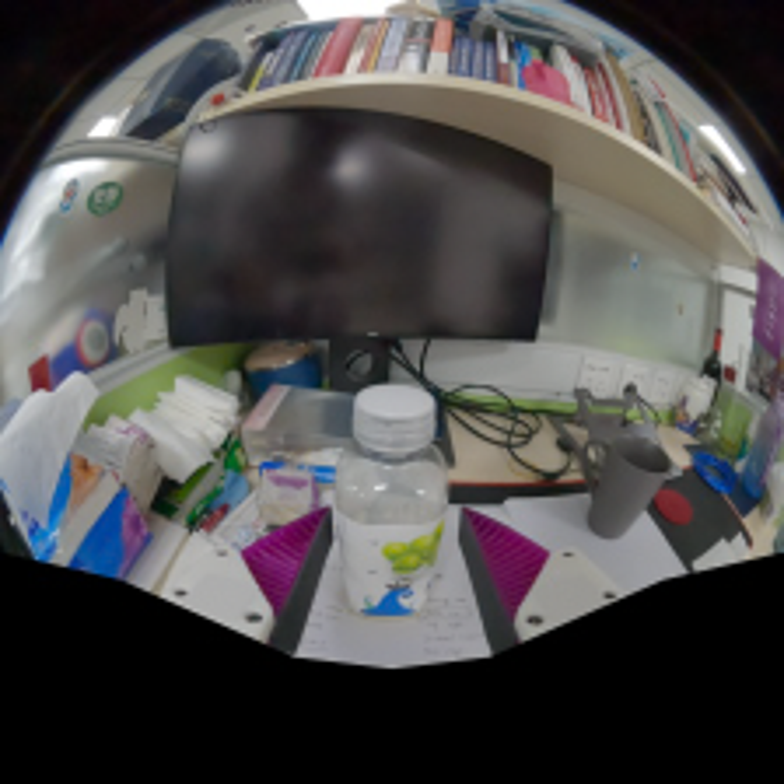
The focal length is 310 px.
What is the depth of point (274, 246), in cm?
32.5
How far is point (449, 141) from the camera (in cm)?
30.9
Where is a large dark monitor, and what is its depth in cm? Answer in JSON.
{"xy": [362, 218], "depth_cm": 33.7}
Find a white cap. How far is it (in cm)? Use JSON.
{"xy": [397, 414], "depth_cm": 13.8}
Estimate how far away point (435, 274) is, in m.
0.389
